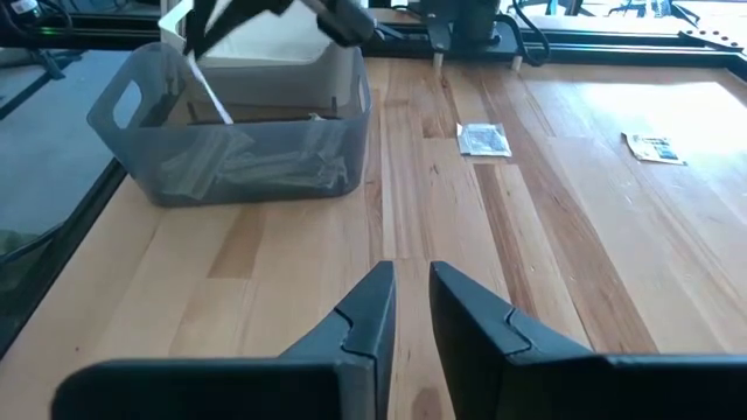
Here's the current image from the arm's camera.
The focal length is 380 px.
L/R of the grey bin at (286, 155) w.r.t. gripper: left
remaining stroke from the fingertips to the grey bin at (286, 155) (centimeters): 19
